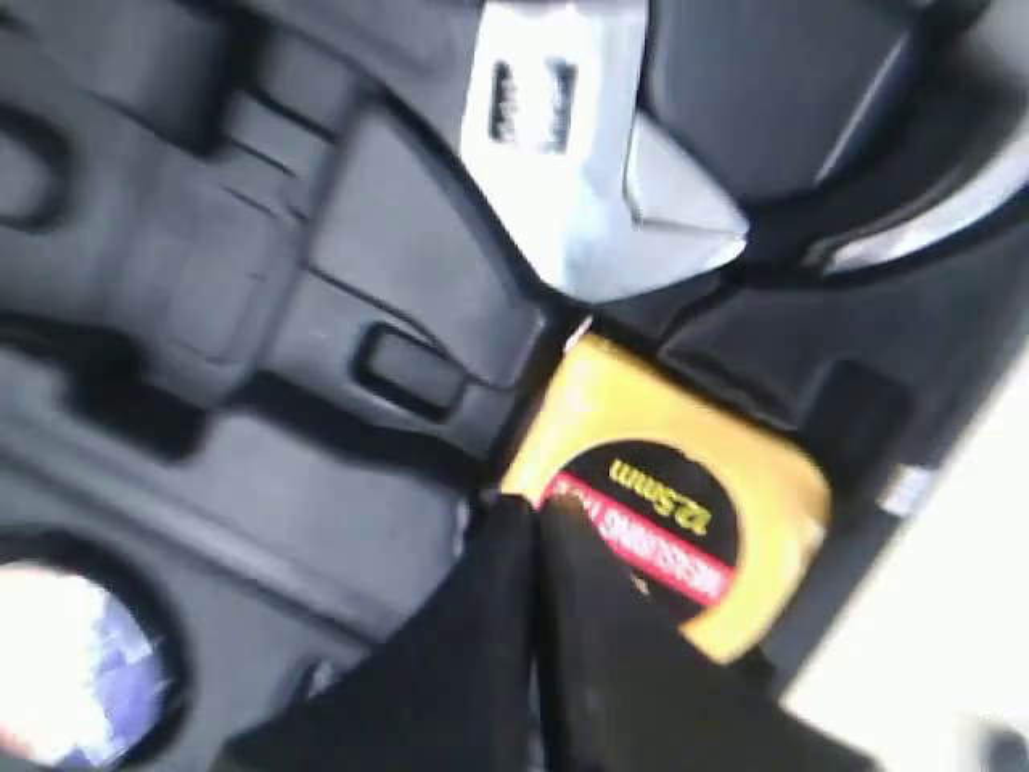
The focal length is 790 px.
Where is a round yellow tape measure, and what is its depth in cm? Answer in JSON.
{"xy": [713, 510], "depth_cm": 15.0}
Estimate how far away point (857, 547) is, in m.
0.155
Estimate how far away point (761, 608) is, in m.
0.152
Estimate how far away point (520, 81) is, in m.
0.147
